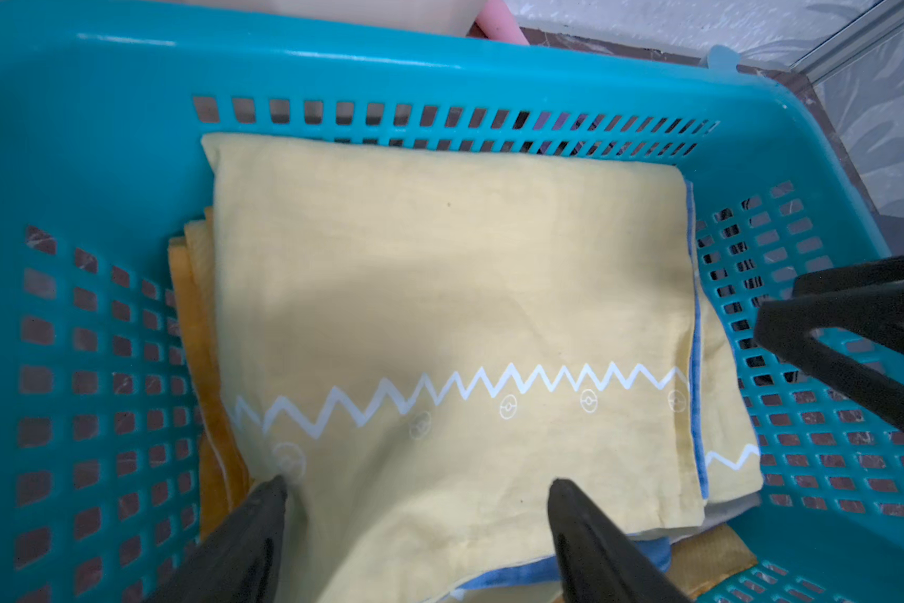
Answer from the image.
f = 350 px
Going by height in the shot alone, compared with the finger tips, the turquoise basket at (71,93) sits higher.
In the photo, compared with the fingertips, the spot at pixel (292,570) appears lower.
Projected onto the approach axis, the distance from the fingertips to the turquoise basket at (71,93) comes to 4 cm.
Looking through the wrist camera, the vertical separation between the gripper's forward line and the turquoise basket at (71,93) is 9 cm up.
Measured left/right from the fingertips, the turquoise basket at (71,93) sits 9 cm to the left.
